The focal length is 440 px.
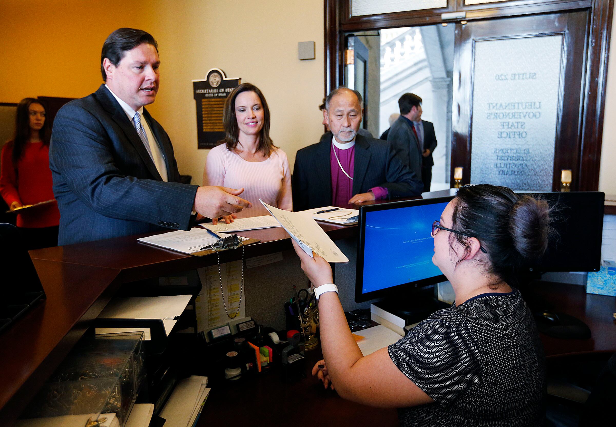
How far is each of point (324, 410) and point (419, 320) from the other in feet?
1.74

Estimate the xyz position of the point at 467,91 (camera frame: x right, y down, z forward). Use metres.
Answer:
(1.22, -0.93, 3.37)

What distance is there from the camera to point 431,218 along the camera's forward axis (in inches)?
60.9

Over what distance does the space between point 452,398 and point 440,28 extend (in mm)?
7727

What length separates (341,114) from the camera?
2.52 metres

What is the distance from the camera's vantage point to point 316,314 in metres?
1.45

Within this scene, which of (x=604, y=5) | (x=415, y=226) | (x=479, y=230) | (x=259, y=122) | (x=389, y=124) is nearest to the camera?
(x=479, y=230)

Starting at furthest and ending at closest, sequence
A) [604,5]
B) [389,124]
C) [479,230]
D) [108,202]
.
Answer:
1. [389,124]
2. [604,5]
3. [108,202]
4. [479,230]

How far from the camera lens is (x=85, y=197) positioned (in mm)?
1269

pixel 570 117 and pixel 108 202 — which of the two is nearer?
pixel 108 202

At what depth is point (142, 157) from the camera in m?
1.47

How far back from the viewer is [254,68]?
3807mm

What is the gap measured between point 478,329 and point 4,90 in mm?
4345

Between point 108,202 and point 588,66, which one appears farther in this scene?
point 588,66

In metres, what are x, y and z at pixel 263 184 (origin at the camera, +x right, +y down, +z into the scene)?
(-0.23, -0.15, 2.28)

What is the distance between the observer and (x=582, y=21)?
2.99m

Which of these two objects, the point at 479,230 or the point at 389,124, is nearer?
the point at 479,230

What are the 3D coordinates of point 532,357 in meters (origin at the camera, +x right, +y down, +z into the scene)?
(0.45, 0.29, 0.87)

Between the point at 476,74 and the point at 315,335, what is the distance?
2692 millimetres

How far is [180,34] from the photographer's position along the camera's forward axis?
4.05m

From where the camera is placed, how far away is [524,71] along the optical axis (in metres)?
3.21

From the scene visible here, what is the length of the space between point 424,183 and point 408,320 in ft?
11.9

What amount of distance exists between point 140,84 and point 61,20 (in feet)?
10.8
